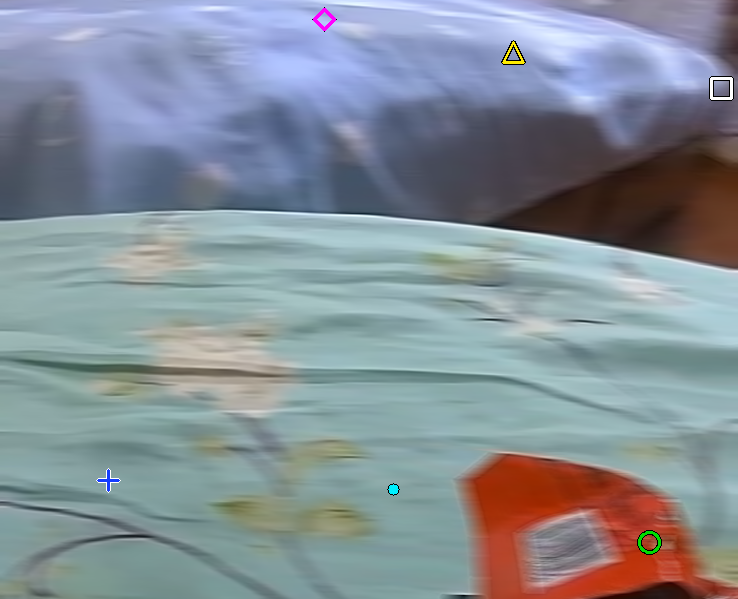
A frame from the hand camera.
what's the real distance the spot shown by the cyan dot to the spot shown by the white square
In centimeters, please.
Roughly 169.6 cm in a straight line.
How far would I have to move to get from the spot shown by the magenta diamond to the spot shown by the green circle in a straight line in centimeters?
It's about 61.7 cm.
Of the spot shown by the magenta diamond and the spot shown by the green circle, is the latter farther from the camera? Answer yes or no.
No
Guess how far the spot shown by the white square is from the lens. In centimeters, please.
150.3 cm.
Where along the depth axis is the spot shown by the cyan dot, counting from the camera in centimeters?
It's 21.8 cm away.
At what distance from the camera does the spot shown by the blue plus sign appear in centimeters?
Roughly 21.1 cm from the viewpoint.
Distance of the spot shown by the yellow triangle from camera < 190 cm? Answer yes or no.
Yes
